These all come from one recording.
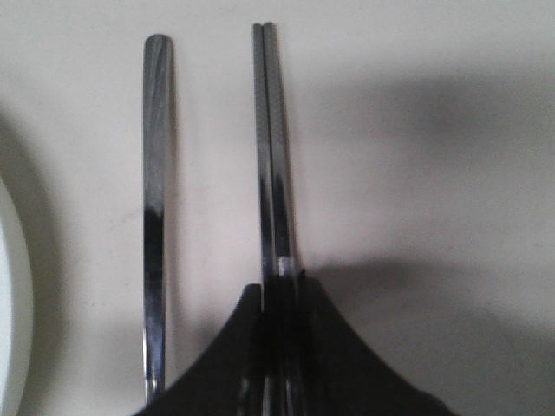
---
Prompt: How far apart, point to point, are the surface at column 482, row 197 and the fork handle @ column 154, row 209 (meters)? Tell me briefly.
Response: Around 0.100 metres.

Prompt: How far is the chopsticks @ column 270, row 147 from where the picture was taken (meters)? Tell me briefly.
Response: 0.135 metres, roughly.

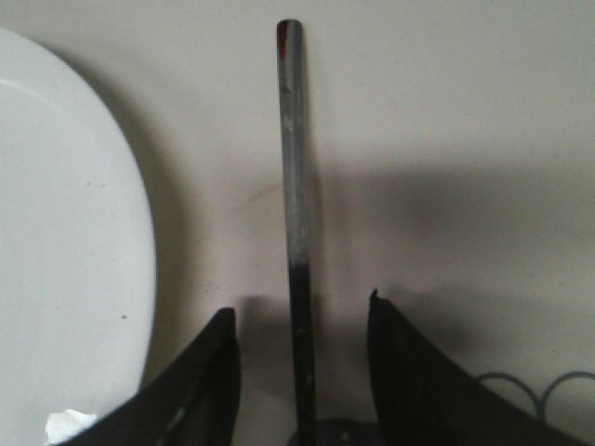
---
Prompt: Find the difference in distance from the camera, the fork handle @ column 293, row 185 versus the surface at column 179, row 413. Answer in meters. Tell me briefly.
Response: Something like 0.074 metres.

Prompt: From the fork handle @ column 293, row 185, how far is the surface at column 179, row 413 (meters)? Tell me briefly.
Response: That's roughly 0.086 metres.

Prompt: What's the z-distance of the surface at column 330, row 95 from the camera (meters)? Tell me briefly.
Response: I'd estimate 0.151 metres.

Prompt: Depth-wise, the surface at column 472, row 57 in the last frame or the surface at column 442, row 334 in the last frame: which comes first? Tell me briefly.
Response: That's the surface at column 442, row 334 in the last frame.

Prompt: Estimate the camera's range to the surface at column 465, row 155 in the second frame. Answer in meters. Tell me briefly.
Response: Around 0.142 metres.

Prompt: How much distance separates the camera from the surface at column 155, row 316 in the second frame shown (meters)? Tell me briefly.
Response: Roughly 0.138 metres from the viewpoint.

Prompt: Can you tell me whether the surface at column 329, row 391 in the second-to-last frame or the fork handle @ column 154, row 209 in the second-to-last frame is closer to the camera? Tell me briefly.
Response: Should be the surface at column 329, row 391 in the second-to-last frame.

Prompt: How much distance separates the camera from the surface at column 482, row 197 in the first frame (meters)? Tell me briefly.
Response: Maybe 0.125 metres.

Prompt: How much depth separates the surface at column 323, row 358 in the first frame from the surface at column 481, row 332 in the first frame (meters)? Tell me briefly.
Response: Roughly 0.044 metres farther from the camera.

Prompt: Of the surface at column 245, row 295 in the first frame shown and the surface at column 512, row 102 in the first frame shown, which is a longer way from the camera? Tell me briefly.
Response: It's the surface at column 512, row 102 in the first frame shown.

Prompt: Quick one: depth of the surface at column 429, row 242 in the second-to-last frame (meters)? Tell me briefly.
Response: 0.126 metres or so.

